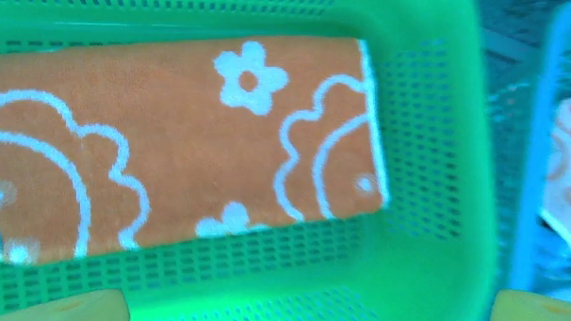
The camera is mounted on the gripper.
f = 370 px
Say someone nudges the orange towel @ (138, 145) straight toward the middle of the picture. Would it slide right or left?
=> right
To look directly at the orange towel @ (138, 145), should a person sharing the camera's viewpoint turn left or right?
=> left
